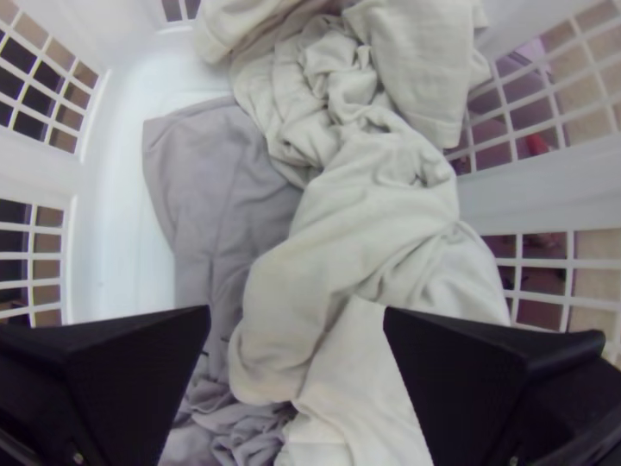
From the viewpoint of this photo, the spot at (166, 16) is 0.196 metres away.
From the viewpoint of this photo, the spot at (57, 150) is 0.170 metres away.
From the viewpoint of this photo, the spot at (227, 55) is 0.231 metres away.
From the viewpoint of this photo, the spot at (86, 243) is 0.205 metres away.
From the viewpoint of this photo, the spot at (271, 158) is 0.213 metres away.
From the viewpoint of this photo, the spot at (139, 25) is 0.190 metres away.
